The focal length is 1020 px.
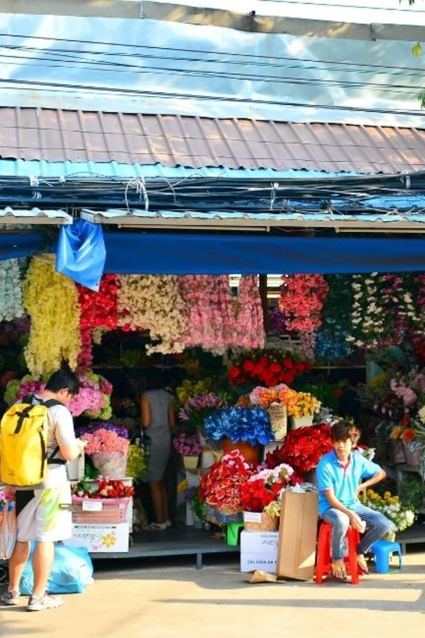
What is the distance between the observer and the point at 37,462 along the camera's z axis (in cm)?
748

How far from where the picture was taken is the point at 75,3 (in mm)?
8852

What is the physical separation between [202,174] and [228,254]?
120 cm

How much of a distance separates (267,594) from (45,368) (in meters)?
2.83

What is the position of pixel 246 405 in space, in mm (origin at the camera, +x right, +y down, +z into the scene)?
(349, 884, 10336)

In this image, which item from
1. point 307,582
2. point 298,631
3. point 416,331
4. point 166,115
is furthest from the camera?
point 166,115

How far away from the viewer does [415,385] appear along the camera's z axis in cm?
1077

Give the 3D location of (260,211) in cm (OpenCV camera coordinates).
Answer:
(41, -91, 856)

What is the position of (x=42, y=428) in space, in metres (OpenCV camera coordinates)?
(-1.27, 0.82, 7.57)

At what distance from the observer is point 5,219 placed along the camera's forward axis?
747 cm

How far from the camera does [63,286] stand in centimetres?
902

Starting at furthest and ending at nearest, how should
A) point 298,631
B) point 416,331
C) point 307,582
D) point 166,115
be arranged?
point 166,115, point 416,331, point 307,582, point 298,631

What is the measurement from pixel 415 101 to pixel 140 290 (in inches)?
228

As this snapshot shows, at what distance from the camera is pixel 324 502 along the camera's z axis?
8.77m

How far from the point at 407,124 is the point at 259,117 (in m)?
2.07

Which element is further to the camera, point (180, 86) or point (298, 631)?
point (180, 86)

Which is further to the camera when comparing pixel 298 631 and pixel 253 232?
pixel 253 232

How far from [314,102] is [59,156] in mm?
3962

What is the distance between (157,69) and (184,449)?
4.76 m

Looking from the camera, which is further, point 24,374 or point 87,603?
point 24,374

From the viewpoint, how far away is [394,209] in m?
8.79

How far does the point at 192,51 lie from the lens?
1267cm

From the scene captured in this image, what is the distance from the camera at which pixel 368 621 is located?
7418 millimetres
